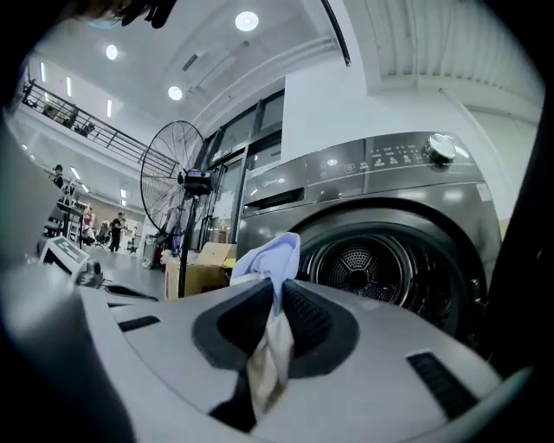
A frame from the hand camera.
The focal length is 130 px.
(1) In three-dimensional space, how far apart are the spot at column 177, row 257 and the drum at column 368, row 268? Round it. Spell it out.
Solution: one hundred seventy-nine centimetres
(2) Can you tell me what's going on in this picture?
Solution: A gripper holds a light-coloured cloth in front of an open, dark grey front-loading laundry machine in a big indoor space with a large fan and people in the background.
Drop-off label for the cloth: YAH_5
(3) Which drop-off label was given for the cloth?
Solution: YAH_5
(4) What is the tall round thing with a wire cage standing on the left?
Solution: A large pedestal fan
